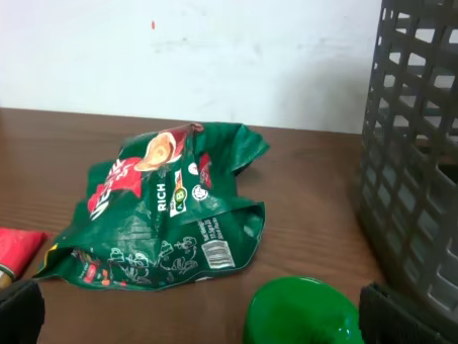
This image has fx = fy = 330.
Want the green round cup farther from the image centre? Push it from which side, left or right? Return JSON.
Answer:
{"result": "left"}
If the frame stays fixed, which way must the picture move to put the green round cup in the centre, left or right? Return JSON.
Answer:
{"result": "left"}
